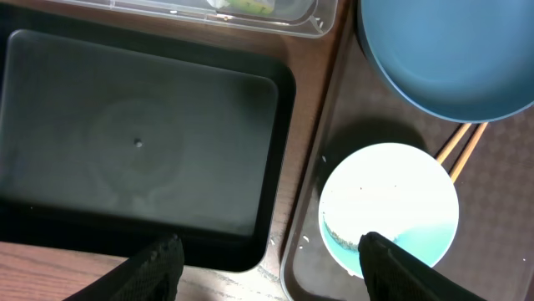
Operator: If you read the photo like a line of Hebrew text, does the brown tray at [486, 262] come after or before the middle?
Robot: before
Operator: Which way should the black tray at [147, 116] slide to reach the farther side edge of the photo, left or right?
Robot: right
